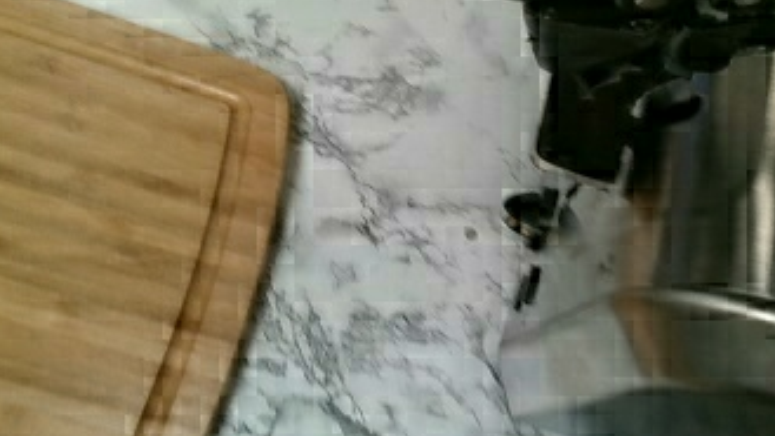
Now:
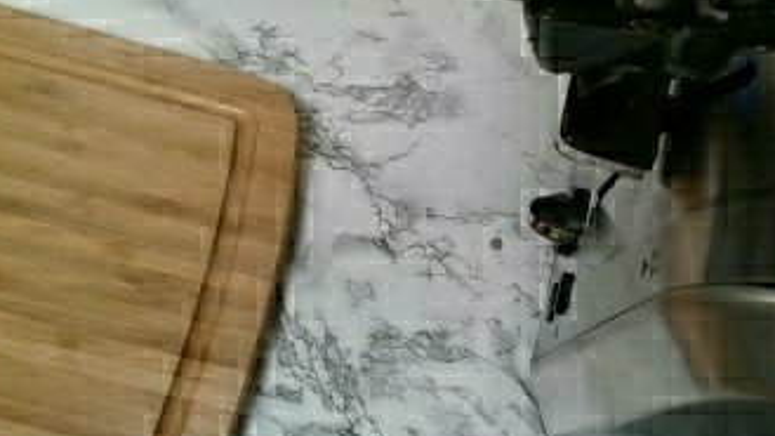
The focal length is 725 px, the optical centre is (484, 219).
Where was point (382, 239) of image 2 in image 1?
[365, 225]
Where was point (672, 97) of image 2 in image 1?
[636, 118]
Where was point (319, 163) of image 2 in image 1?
[307, 149]
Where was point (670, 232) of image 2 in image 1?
[624, 239]
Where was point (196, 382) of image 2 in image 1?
[189, 353]
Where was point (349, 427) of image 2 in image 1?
[329, 400]
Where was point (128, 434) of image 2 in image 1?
[125, 399]
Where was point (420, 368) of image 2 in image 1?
[396, 348]
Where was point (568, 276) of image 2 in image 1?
[536, 270]
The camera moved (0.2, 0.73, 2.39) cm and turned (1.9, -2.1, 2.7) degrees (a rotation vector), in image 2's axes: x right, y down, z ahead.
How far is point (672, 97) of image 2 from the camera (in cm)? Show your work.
Match in image 1: (636, 118)
Lens distortion: small
With the camera's turn undone = (636, 118) rotated by (-1.9, 2.1, -2.7) degrees = (659, 134)
Disparity in y = 134 - 97 = 37 px
Pixels from centre = 134 - 219 = -85 px
Depth = (focal length * move down - pixels from centre * move ahead) / disparity = (725 * 0.73 - (-85) * 2.39) / 37 = (529.25 - (-203.15)) / 37 = 732.4 / 37 = 19.8 cm
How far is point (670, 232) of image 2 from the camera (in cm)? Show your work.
Match in image 1: (624, 239)
Lens distortion: small
With the camera's turn undone = (624, 239) rotated by (-1.9, 2.1, -2.7) degrees = (653, 256)
Disparity in y = 256 - 232 = 24 px
Pixels from centre = 256 - 219 = 37 px
Depth = (focal length * move down - pixels from centre * move ahead) / disparity = (725 * 0.73 - 37 * 2.39) / 24 = (529.25 - 88.43) / 24 = 440.82 / 24 = 18.4 cm
